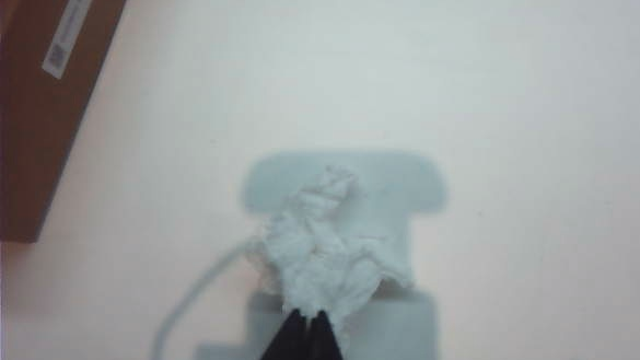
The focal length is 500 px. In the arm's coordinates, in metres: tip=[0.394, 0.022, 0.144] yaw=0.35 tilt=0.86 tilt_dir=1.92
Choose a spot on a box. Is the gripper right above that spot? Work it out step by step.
Box: pixel (60, 39)
Going straight down, the gripper lands at: (332, 313)
Error right in the image ≈ -0.110 m
Error up in the image ≈ 0.101 m
Image right, in the arm's axes = (cos(yaw), sin(yaw)) = (cos(0.35), sin(0.35)) = (0.939, 0.343)
Image up, in the arm's axes = (-sin(yaw), cos(yaw)) = (-0.343, 0.939)
Move = error right × image right + error up × image up = -0.110 × (0.939, 0.343) + 0.101 × (-0.343, 0.939) = (-0.138, 0.057) m
Target = tip + move = (0.394, 0.022) + (-0.138, 0.057) = (0.256, 0.079) m
Length of the move = √((-0.138)² + 0.057²) = 0.149 m
Lined up (within 0.02 m)? 0.149 ≥ 0.02, so no
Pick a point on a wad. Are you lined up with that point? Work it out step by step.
Wad: pixel (322, 254)
Going straight down, the gripper lands at: (332, 313)
Error right in the image ≈ -0.005 m
Error up in the image ≈ 0.022 m
Image right, in the arm's axes = (cos(yaw), sin(yaw)) = (cos(0.35), sin(0.35)) = (0.939, 0.343)
Image up, in the arm's axes = (-sin(yaw), cos(yaw)) = (-0.343, 0.939)
Move = error right × image right + error up × image up = -0.005 × (0.939, 0.343) + 0.022 × (-0.343, 0.939) = (-0.012, 0.019) m
Target = tip + move = (0.394, 0.022) + (-0.012, 0.019) = (0.382, 0.041) m
Length of the move = √((-0.012)² + 0.019²) = 0.022 m
Lined up (within 0.02 m)? 0.022 ≥ 0.02, so no
